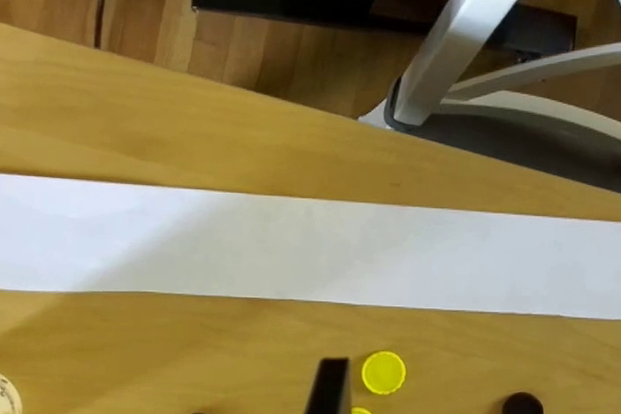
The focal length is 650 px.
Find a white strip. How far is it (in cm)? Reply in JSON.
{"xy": [367, 252], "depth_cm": 46.9}
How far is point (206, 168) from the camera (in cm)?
44.1
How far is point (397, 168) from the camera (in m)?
0.46
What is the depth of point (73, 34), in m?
1.07
